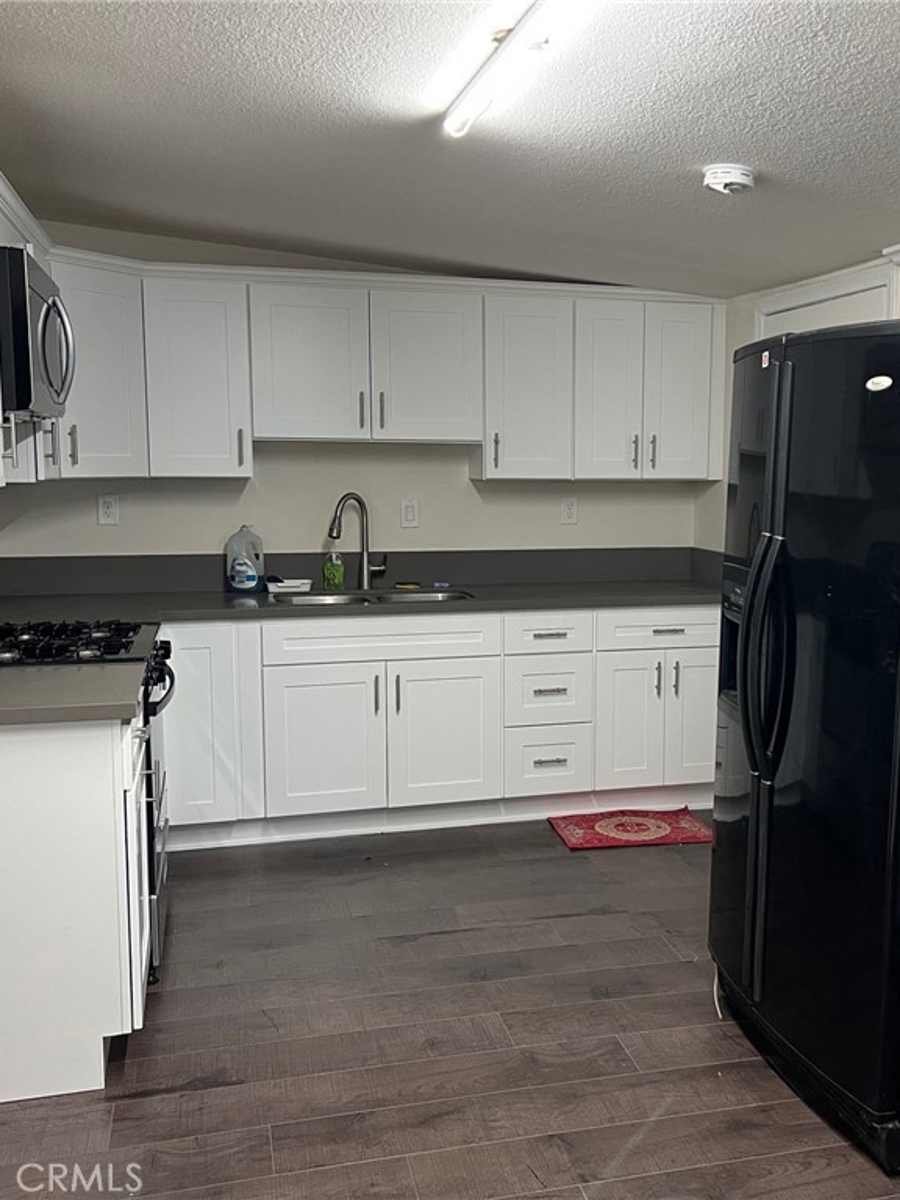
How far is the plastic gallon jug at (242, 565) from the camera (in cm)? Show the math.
Edge pixels: (241, 526), (246, 595)
Actual size ≈ 26.7 cm
Apparent size = √((246 - 241)² + (595 - 526)²) = 69 px
Focal length ≈ 1150 px
Depth = focal length × actual size / apparent size = 1150 × 26.7 / 69 = 445.0 cm
